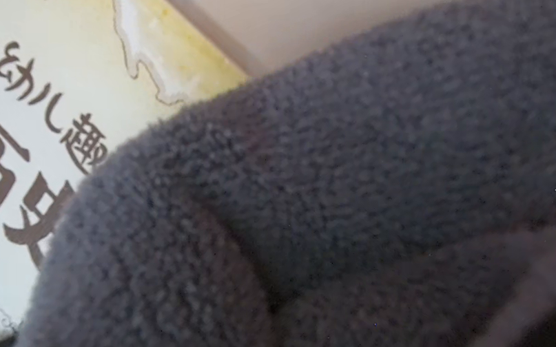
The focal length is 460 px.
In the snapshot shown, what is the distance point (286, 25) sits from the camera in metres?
0.100

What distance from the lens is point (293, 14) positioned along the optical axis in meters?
0.099

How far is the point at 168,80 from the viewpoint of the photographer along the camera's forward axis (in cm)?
10.5

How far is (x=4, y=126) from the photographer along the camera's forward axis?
0.113m

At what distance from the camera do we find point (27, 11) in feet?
0.363

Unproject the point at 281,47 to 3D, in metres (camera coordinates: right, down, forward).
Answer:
(0.000, -0.024, 0.100)

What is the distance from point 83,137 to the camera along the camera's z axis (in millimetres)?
109

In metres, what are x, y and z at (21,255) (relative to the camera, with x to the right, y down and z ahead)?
(-0.069, 0.020, 0.113)

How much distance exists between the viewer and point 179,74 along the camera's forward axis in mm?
104

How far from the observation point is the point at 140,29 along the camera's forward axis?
105mm

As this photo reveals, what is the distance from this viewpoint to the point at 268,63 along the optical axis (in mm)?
101

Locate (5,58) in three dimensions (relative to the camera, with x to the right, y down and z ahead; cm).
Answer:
(-7.1, -2.8, 11.2)
